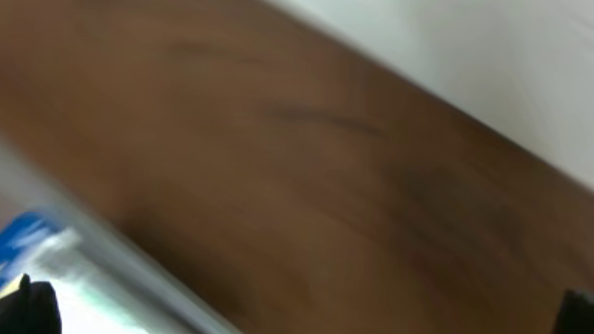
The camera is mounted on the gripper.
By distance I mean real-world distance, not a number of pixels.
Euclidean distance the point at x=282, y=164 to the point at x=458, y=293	18 cm.
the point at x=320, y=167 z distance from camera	43 cm.
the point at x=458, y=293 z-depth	42 cm.
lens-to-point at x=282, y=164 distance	42 cm.
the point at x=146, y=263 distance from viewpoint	38 cm.
